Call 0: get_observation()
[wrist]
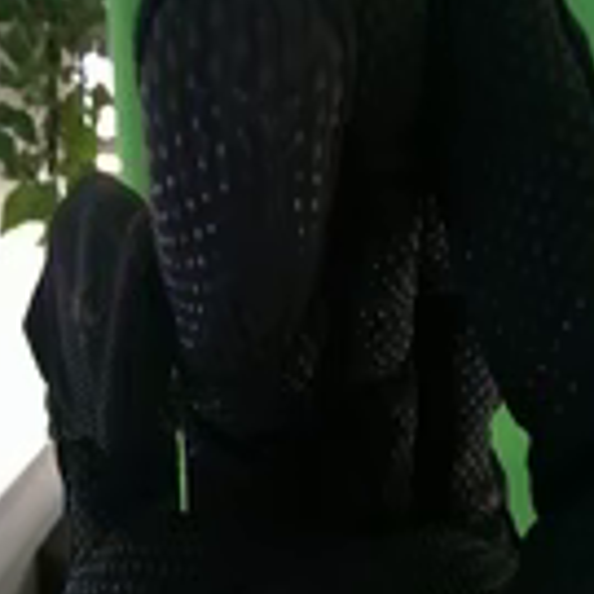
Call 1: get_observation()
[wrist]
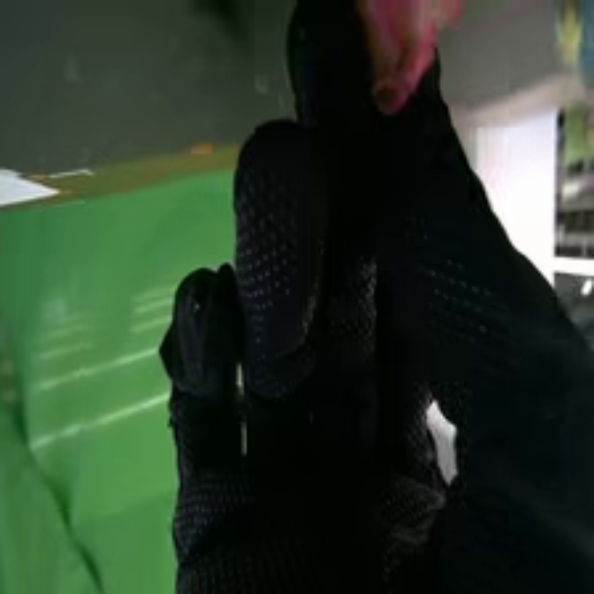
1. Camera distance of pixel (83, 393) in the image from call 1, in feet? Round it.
3
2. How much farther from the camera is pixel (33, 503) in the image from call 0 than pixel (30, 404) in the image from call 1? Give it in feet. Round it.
6
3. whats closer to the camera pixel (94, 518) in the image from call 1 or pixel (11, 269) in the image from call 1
pixel (11, 269) in the image from call 1
